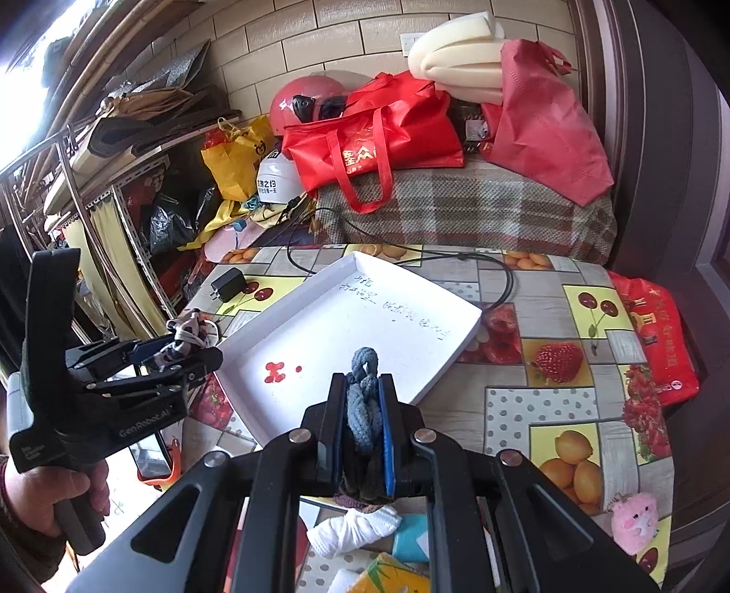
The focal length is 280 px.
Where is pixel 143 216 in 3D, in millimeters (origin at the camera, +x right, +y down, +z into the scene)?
(-839, -353, 796)

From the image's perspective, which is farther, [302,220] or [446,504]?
[302,220]

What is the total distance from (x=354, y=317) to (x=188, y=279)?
832mm

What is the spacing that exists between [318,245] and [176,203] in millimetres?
643

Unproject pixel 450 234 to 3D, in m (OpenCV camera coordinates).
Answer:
(0.202, -0.171, 0.612)

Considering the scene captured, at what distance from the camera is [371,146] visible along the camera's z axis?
512 mm

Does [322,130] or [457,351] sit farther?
[322,130]

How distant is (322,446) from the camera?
72 mm

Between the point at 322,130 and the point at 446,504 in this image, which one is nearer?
the point at 446,504

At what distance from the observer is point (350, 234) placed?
28.15 inches

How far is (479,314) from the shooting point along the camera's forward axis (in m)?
0.343

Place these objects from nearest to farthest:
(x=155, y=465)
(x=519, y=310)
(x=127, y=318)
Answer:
1. (x=155, y=465)
2. (x=519, y=310)
3. (x=127, y=318)

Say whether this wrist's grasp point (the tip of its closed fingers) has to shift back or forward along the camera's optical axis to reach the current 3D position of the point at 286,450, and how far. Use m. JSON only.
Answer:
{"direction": "back", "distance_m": 0.062}

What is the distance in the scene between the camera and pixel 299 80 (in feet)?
1.861

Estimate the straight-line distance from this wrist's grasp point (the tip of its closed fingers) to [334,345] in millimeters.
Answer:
265

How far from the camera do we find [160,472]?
0.249 metres

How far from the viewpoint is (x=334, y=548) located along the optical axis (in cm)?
17.9

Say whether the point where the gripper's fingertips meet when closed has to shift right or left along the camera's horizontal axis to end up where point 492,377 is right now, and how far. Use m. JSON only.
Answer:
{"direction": "right", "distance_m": 0.162}

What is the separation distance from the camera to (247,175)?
2.479 ft

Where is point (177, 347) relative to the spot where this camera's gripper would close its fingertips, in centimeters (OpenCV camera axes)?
(-13.1, -0.9, 3.8)

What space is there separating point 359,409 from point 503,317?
1.188 ft

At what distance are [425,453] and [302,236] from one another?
762 mm

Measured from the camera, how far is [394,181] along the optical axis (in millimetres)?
574

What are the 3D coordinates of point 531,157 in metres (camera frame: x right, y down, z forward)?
(0.332, -0.297, 0.420)

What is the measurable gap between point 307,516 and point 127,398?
222 mm

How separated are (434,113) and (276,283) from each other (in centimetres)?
48.4

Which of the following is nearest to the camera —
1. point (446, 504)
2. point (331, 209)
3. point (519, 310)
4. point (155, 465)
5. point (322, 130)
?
point (446, 504)
